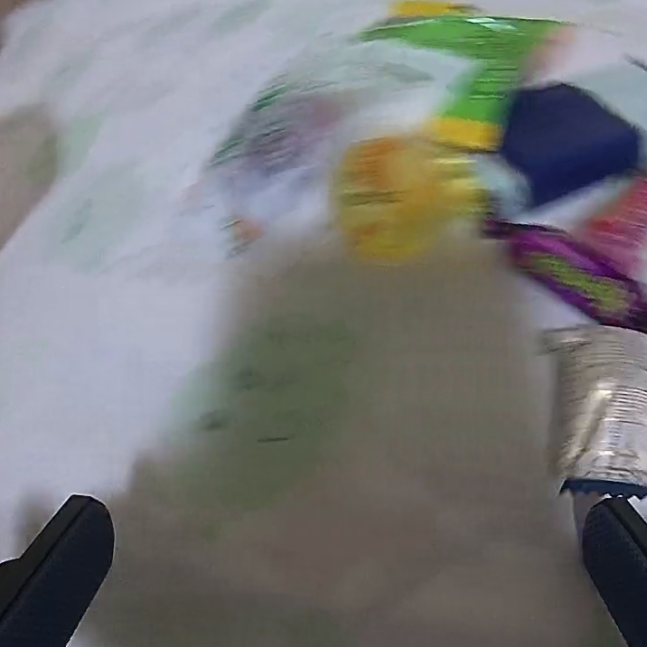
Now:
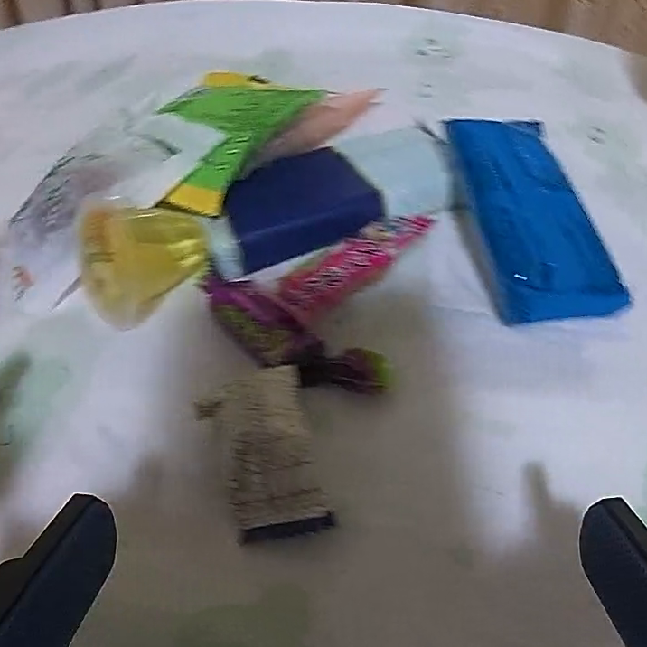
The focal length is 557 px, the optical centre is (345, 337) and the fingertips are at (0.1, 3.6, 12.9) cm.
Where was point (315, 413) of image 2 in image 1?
out of view
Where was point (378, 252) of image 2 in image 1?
out of view
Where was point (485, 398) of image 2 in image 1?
out of view
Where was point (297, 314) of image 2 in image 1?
[619, 260]
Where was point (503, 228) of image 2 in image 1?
out of view
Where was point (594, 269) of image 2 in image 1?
out of view
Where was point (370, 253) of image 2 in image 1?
out of view
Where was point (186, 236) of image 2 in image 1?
[462, 173]
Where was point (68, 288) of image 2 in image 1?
[314, 237]
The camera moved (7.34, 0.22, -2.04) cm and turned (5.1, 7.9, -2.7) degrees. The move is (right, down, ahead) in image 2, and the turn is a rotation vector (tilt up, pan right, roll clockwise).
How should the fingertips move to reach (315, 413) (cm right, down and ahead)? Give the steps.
Same point in image 1: out of view, so can't triangulate
Depth by eye ≈ 16.3 cm
Right of the camera = (x − centre x) × depth / focal length = (315 − 345) × 16.3 / 557 = -0.9 cm
Down from the camera = (y − centre y) × depth / focal length = (413 − 337) × 16.3 / 557 = 2.2 cm
Offset = (right, down, depth) − fingertips = (-0.9, 2.2, 16.3) − (0.1, 3.6, 12.9) = (-1.0, -1.4, 3.4) cm
Would closing now pinch that exact spot? no
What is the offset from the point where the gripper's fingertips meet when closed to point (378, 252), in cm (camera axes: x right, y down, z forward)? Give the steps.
Same point in image 1: out of view, so can't triangulate
Depth by eye ≈ 19.1 cm
Right of the camera = (x − centre x) × depth / focal length = (378 − 345) × 19.1 / 557 = 1.1 cm
Down from the camera = (y − centre y) × depth / focal length = (252 − 337) × 19.1 / 557 = -2.9 cm
Offset = (right, down, depth) − fingertips = (1.1, -2.9, 19.1) − (0.1, 3.6, 12.9) = (1.0, -6.5, 6.2) cm
Would closing now pinch that exact spot? no
